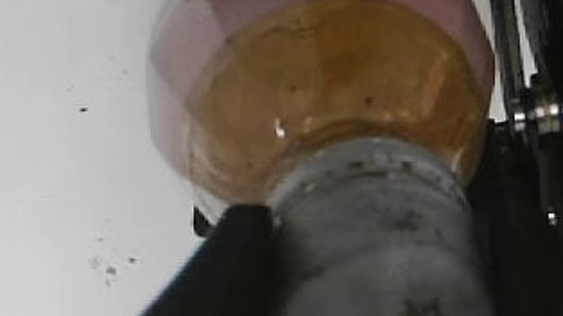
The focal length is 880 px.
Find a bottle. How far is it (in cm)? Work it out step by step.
Position in the image: (323, 54)
Endpoints: (173, 166), (474, 166)
Size in pixels = 474 - 173 = 301 px
True size: about 4.9 cm
Distance = focal length * true size / size in pixels = 880 * 4.9 / 301 = 14.3 cm
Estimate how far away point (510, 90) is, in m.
0.165
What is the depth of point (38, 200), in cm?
33.2
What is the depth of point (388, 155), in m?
0.117
